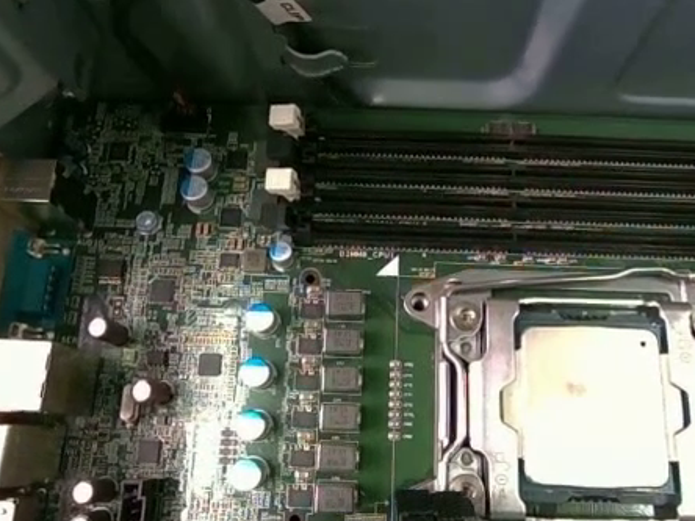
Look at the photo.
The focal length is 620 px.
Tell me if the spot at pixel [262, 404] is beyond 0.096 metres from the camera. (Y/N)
Y

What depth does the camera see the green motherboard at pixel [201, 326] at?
18.1 centimetres

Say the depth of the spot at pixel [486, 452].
16.1 centimetres

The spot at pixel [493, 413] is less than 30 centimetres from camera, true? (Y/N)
Y

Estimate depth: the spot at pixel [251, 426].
16.5 centimetres

